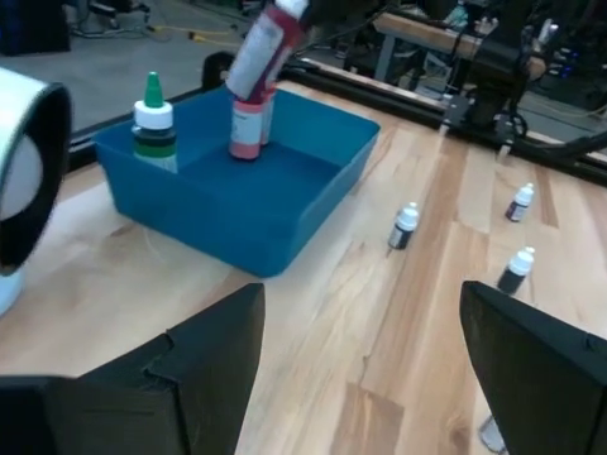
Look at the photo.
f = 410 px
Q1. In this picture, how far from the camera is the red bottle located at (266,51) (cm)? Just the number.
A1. 34.4

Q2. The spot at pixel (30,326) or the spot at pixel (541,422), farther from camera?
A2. spot at pixel (30,326)

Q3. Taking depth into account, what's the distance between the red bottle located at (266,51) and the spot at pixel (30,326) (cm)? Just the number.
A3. 26.4

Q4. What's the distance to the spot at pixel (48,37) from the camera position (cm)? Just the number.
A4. 305.5

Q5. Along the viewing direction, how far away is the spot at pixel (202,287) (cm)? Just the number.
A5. 31.9

